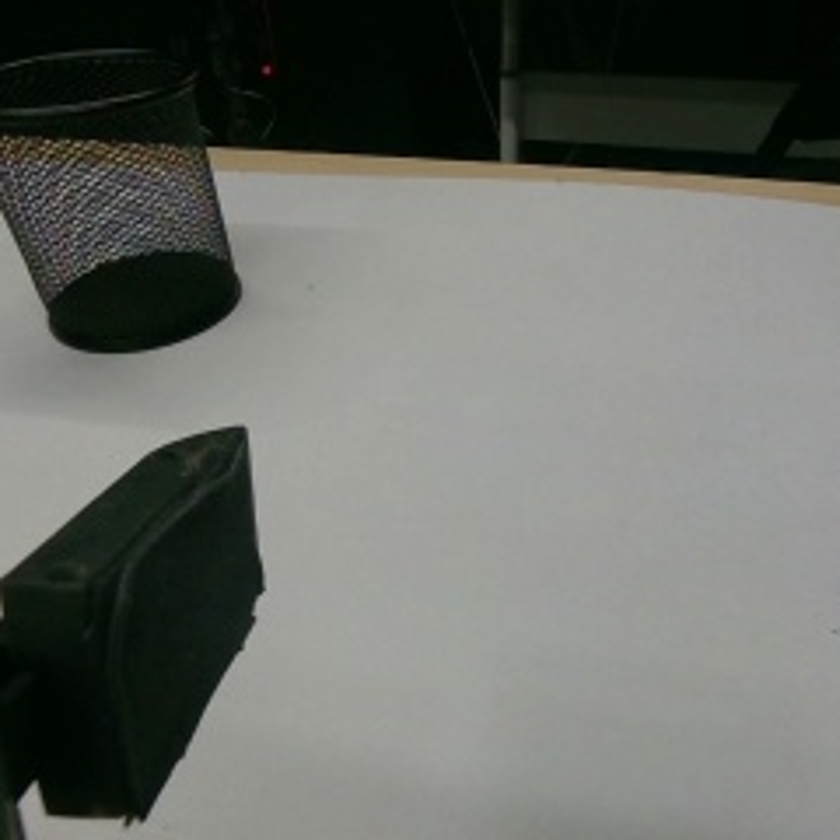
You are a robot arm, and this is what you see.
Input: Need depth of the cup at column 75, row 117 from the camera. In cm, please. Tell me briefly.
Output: The camera is separated from the cup at column 75, row 117 by 25.7 centimeters.
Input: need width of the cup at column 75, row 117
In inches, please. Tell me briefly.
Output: To fit around the cup at column 75, row 117, the fingers should spread 3.0 inches.
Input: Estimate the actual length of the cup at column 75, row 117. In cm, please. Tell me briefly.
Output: The actual length of the cup at column 75, row 117 is close to 12.8 centimeters.
